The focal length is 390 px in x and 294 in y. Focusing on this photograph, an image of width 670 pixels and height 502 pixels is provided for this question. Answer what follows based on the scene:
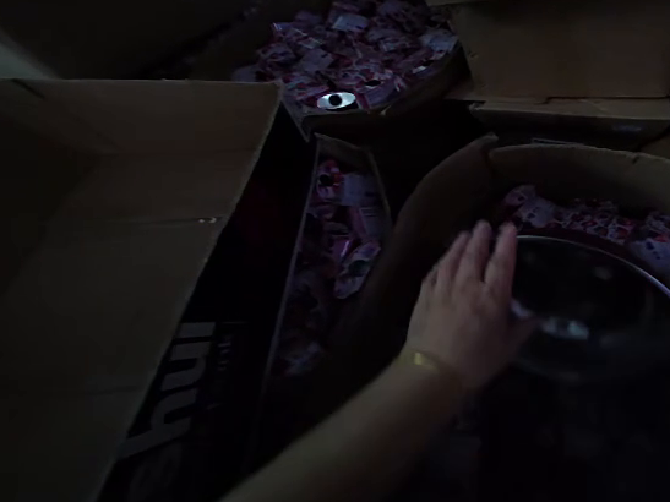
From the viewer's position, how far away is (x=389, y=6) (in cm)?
83.5

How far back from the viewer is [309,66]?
771mm

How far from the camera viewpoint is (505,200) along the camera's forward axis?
598mm

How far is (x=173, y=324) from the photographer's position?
0.311 meters

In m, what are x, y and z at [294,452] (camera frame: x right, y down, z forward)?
(-0.014, 0.135, 0.250)

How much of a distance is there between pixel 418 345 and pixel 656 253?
0.465 m

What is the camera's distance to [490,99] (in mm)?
568

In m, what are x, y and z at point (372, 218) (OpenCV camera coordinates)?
(0.046, -0.055, 0.526)

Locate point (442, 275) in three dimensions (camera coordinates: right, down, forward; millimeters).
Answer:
(79, 27, 298)

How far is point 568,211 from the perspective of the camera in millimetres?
593

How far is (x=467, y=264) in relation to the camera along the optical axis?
0.935 feet

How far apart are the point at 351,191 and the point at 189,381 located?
1.177 ft

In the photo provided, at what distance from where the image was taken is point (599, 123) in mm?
458

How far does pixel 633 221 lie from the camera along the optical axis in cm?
51.7

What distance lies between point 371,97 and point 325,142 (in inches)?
4.87

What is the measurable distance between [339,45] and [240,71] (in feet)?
0.698
